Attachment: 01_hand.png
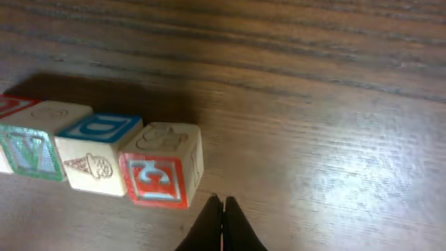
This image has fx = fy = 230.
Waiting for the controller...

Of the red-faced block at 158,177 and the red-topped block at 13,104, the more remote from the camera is the red-topped block.
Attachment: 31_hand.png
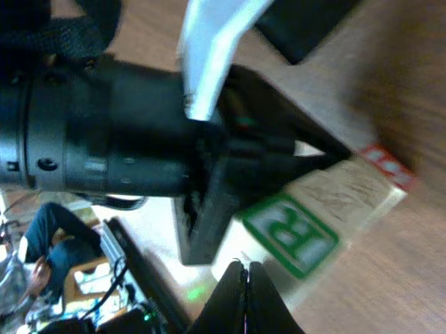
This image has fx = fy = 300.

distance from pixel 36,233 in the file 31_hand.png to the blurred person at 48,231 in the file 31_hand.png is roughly 65 mm
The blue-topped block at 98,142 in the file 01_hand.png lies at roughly 95 mm from the camera.
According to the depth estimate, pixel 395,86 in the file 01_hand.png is 94 mm from the camera.
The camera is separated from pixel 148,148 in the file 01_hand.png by 93 mm.
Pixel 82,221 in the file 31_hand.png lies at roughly 1498 mm from the camera.
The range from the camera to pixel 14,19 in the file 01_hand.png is 111 mm.
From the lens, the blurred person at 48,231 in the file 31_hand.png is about 1444 mm away.
